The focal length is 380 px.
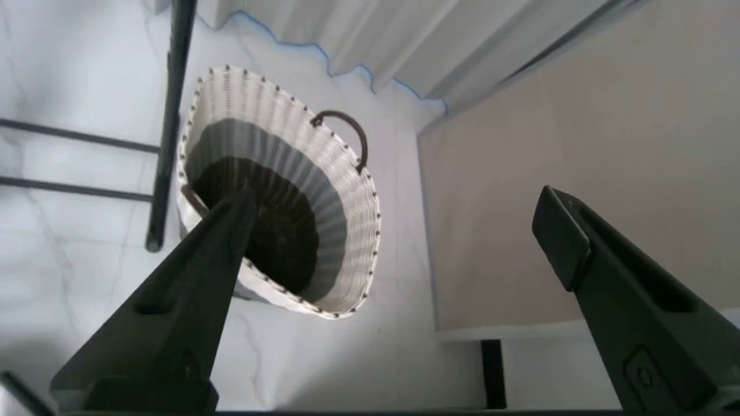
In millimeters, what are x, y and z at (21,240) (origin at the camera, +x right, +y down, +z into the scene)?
(-771, 77, 828)

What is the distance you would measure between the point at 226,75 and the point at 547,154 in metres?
0.879

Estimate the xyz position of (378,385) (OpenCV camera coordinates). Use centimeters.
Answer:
(3.4, 54.2, 113.6)

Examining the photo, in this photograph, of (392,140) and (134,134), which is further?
(392,140)

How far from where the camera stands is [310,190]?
961mm

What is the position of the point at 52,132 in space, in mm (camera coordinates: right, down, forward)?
(-765, -181, 904)

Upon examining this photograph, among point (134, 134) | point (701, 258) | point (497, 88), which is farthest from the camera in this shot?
point (497, 88)

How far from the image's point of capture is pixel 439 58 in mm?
1398

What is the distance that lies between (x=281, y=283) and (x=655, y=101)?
1.032 m

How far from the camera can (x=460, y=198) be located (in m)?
1.324

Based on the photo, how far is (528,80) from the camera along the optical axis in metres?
1.180

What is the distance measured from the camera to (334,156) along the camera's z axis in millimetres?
811

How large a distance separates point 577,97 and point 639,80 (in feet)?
0.491

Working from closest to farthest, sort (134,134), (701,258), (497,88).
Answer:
(701,258) → (134,134) → (497,88)

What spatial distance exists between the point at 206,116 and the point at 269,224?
0.397m

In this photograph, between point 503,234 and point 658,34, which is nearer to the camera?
point 658,34

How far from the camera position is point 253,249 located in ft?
3.397

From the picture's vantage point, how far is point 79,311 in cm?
83.8

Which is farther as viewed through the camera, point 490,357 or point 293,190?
point 490,357

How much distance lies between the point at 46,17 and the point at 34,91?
0.224 meters

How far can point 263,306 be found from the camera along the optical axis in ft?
3.413

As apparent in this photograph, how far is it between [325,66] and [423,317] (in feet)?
3.213

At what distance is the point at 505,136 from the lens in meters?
1.212
